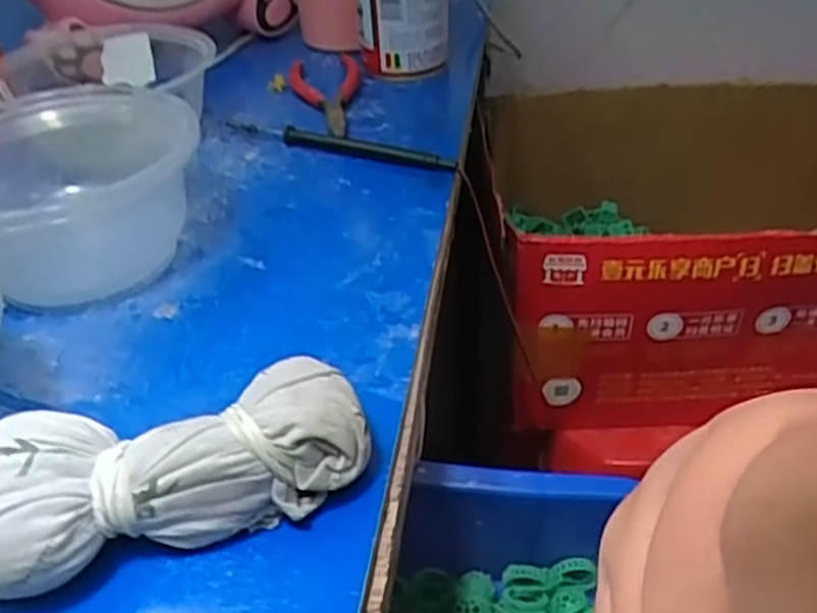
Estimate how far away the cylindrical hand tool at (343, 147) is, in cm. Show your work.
Edge pixels: (226, 124), (458, 165)
Actual span across the line of sight ~ 14.4 cm
Span in the image = sqrt((458 - 226)**2 + (165 - 124)**2) = 236 px
Focal length ~ 810 px
Depth = focal length * actual span / span in the image = 810 * 14.4 / 236 = 49.4 cm
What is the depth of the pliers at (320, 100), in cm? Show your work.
Edge pixels: (342, 54), (342, 137)
Actual span across the line of sight ~ 5.8 cm
Span in the image = 137 - 54 = 83 px
Depth = focal length * actual span / span in the image = 810 * 5.8 / 83 = 56.6 cm
